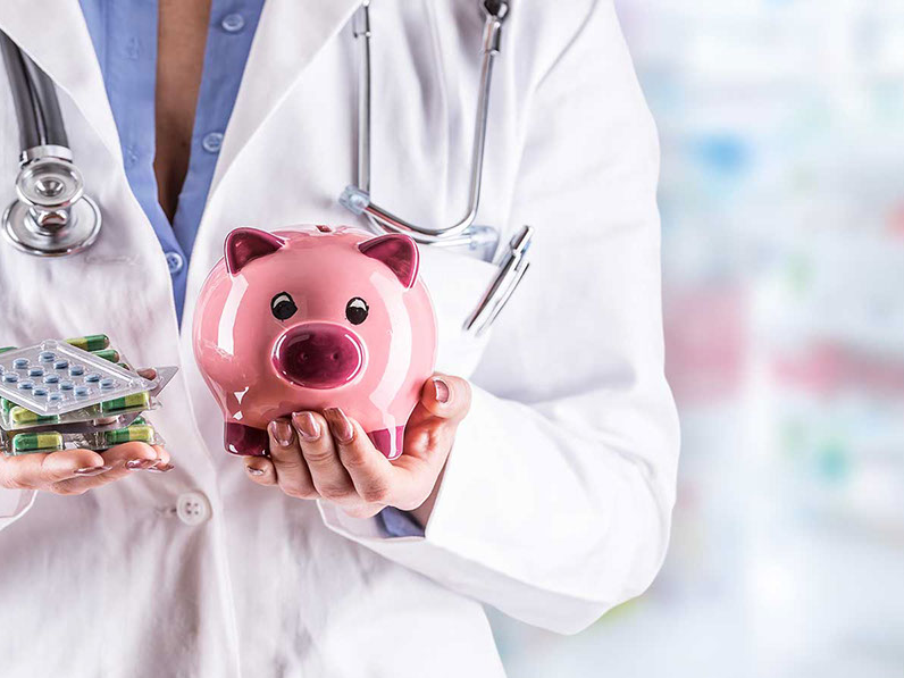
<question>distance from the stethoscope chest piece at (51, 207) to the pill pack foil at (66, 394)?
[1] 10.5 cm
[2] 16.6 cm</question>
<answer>2</answer>
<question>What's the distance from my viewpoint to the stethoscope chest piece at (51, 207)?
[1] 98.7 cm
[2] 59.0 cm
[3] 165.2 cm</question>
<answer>1</answer>
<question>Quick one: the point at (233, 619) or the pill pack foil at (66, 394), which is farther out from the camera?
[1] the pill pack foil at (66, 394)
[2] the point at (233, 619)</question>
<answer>2</answer>
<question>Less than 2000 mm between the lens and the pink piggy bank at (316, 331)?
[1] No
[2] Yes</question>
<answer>2</answer>
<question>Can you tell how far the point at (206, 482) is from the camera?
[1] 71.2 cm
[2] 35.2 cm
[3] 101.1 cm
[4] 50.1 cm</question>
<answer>3</answer>
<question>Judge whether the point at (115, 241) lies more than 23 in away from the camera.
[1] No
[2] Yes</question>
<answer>2</answer>
